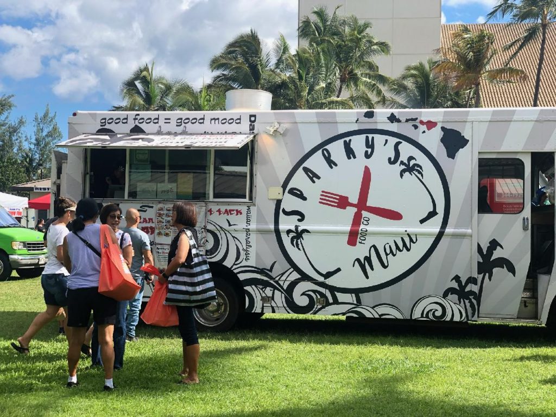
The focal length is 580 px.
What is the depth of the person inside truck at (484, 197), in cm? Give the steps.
Edges: (484, 185), (484, 213)
Real size: about 36.5 cm
Apparent size = 213 - 185 = 28 px
Distance from the camera = focal length * real size / apparent size = 580 * 36.5 / 28 = 756.1 cm
